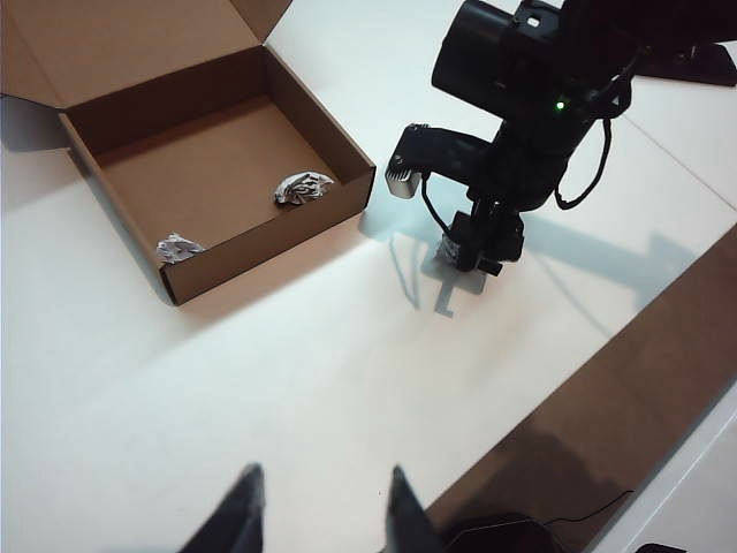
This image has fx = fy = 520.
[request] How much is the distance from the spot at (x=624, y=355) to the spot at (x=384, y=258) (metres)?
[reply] 1.077 m
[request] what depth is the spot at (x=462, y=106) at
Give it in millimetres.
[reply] 621 mm
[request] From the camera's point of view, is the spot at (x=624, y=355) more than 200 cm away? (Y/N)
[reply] N
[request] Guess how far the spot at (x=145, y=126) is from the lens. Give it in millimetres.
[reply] 514 mm
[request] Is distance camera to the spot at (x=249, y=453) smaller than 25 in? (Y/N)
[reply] Y
